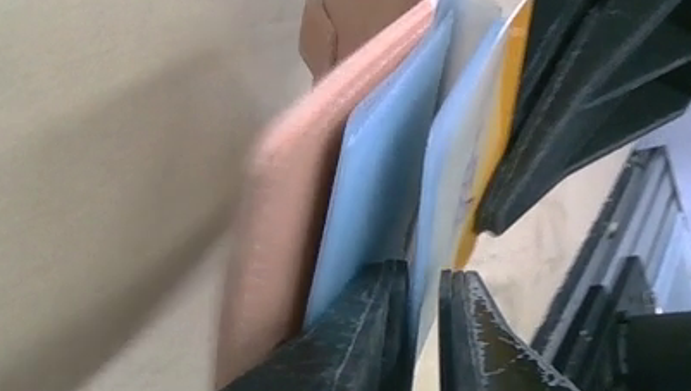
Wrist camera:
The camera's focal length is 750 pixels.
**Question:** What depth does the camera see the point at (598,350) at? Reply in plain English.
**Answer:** Seen from the camera, the point at (598,350) lies at a depth of 18.4 in.

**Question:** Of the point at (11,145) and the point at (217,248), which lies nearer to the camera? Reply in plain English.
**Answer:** Between the point at (217,248) and the point at (11,145), the nearer to the camera turns out to be the point at (11,145).

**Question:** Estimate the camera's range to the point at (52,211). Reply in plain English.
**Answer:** The point at (52,211) sits 7.8 in from the camera.

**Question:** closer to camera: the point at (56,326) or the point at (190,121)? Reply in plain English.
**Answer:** Comparing how far the point at (56,326) and the point at (190,121) are from the camera, the nearer is the point at (56,326).

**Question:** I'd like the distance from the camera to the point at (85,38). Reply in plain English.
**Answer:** From where the picture was taken, the point at (85,38) is about 8.3 in away.

